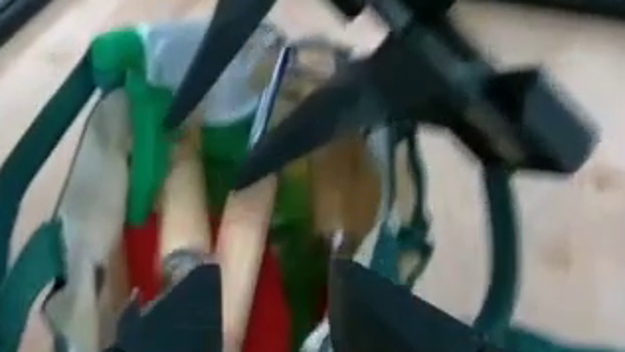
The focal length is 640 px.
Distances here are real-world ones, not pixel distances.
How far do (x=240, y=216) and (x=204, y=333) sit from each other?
13.8cm

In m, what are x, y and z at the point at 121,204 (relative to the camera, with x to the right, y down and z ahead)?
(-0.068, 0.010, 0.220)

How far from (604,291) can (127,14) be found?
16.36 inches

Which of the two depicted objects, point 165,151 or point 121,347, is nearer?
point 121,347

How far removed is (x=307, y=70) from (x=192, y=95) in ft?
0.210

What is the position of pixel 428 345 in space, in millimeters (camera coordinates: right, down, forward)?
(13, 19, 76)

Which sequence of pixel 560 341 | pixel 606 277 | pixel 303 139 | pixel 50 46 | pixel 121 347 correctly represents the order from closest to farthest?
pixel 121 347, pixel 303 139, pixel 560 341, pixel 606 277, pixel 50 46

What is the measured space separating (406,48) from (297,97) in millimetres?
58

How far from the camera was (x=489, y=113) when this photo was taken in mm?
227

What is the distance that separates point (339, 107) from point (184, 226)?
6.4cm

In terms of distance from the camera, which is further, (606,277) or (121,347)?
(606,277)

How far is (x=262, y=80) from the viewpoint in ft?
0.815

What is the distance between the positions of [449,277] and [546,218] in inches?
3.32

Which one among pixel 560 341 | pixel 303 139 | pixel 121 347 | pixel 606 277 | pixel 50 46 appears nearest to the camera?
pixel 121 347

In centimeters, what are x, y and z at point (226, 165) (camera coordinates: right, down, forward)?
(-3.2, -0.4, 23.5)

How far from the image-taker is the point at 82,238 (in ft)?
0.666

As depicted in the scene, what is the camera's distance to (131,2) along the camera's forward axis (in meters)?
0.564

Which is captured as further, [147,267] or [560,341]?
[560,341]

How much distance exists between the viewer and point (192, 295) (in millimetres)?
89

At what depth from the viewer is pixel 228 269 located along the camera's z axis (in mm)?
202

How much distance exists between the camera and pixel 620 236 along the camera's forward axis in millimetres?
411

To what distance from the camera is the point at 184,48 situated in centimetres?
21.3

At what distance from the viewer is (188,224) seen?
21.2 centimetres
